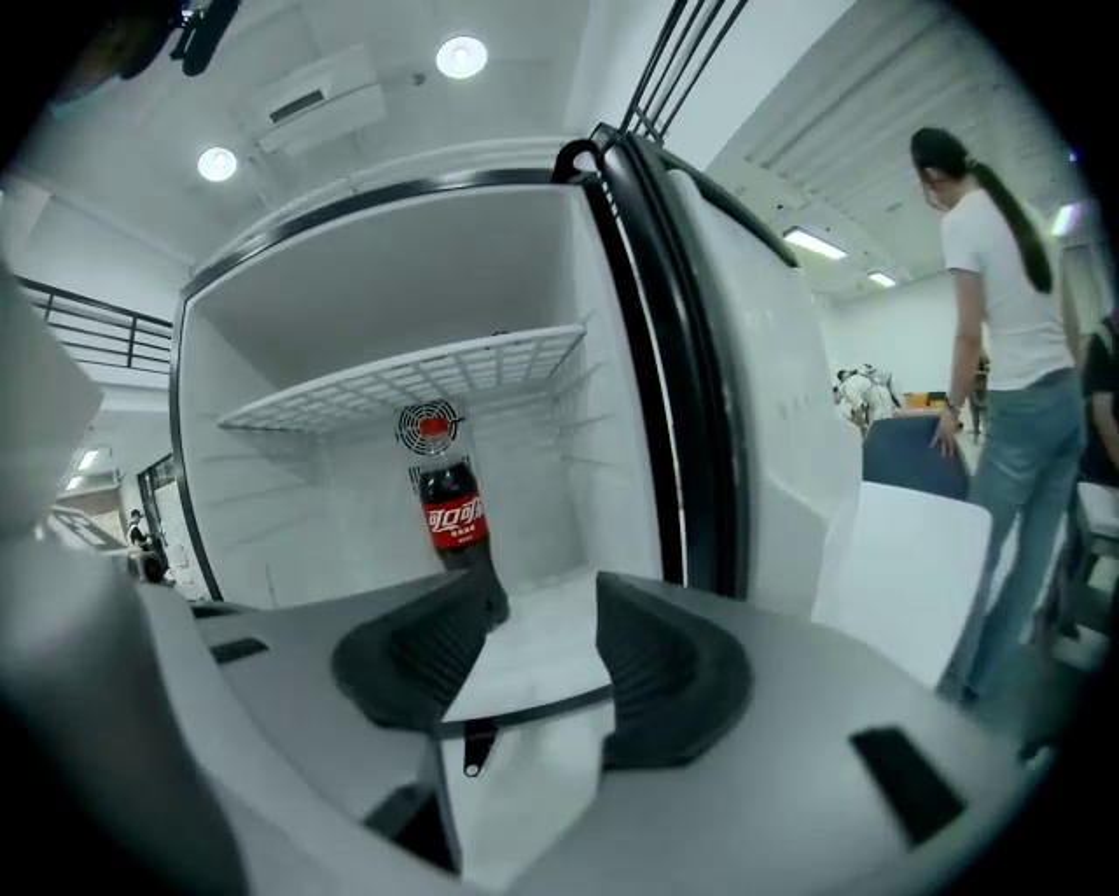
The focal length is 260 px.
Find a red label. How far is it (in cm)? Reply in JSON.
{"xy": [457, 524], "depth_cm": 24.6}
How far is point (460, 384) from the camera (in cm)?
29.4
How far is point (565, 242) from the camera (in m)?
0.195
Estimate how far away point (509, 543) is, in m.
0.367
